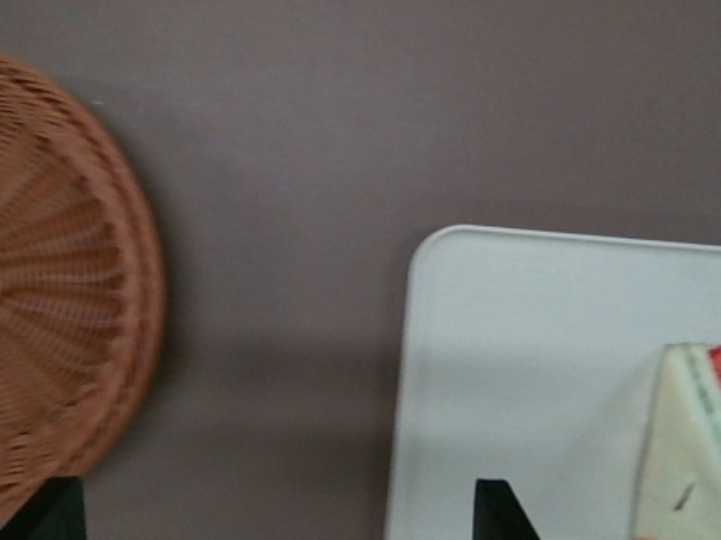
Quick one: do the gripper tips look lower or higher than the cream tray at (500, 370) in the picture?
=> lower
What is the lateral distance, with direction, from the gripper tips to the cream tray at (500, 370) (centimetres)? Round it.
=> 13 to the right
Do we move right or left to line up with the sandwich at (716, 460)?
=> right
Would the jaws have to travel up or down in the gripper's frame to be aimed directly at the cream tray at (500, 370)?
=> down
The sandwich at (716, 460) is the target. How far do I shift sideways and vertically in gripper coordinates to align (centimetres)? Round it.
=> 25 to the right; 10 down
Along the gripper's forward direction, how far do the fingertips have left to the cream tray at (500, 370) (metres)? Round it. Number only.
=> 0.27
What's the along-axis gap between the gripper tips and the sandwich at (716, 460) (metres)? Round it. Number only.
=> 0.23
